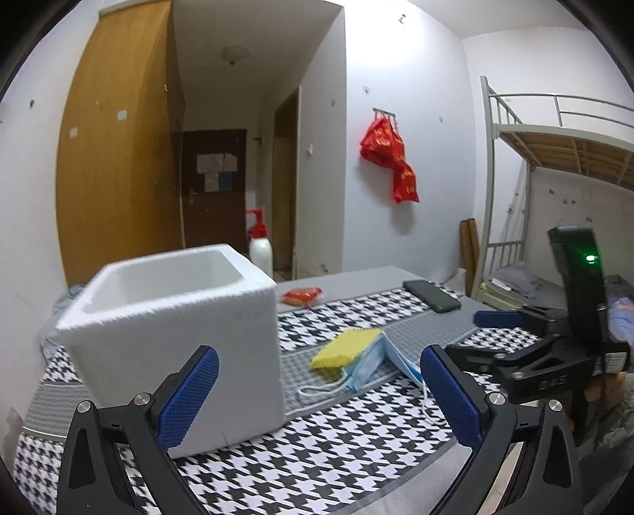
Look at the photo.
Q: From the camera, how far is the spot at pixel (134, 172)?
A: About 1.003 m.
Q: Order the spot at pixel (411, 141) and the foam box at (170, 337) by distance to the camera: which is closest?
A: The foam box at (170, 337).
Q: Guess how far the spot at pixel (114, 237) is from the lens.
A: About 1.014 m.
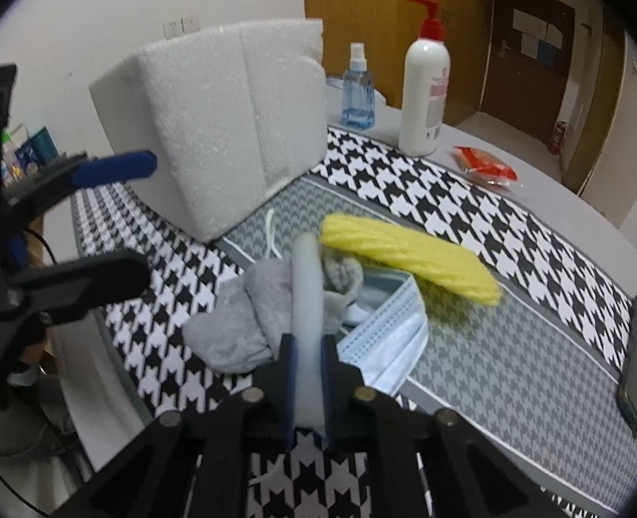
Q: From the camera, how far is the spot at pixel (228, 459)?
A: About 0.050 m.
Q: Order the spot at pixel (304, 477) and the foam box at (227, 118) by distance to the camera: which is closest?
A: The spot at pixel (304, 477).
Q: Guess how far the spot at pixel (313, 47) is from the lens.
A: About 0.189 m.
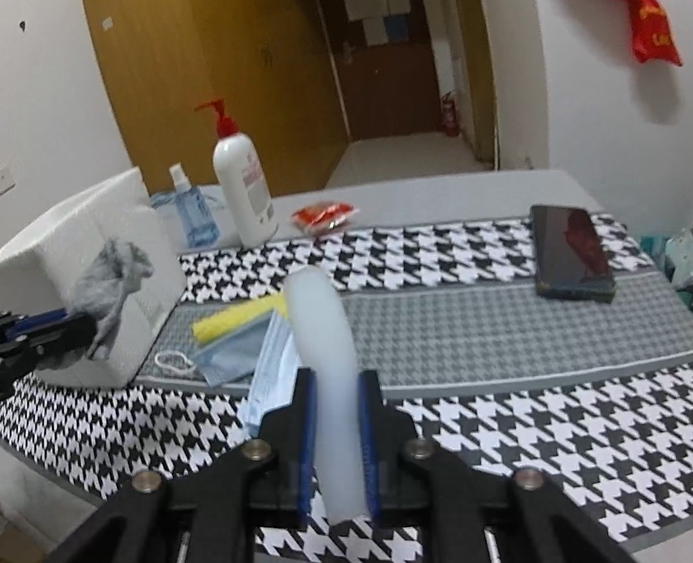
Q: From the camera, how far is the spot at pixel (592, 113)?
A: About 0.993 m.
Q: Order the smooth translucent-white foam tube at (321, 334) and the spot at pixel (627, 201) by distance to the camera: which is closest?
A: The smooth translucent-white foam tube at (321, 334).
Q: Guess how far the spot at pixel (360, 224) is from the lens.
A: About 0.458 m.
